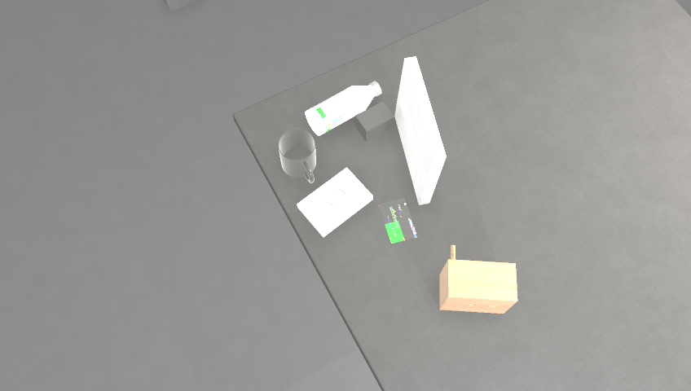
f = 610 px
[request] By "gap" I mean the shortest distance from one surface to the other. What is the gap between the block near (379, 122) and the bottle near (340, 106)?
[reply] around 0.3 inches
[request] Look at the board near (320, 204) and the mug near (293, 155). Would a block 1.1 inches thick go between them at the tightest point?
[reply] no
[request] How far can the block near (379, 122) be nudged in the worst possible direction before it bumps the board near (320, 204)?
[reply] around 3.1 inches
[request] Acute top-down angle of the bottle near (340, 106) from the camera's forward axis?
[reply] around 55 deg
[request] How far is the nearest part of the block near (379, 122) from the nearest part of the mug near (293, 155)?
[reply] around 4.2 inches
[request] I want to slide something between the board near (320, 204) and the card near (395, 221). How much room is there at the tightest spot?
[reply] around 0.6 inches
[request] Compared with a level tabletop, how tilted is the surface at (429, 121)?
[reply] around 0 deg
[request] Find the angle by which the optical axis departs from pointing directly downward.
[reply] around 24 deg
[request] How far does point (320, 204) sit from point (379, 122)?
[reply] around 8.0 inches
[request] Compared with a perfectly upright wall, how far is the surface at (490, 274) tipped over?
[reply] around 90 deg
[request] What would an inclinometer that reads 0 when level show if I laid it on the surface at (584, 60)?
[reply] around 0 deg
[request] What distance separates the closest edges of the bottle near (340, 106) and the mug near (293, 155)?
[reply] around 1.2 inches
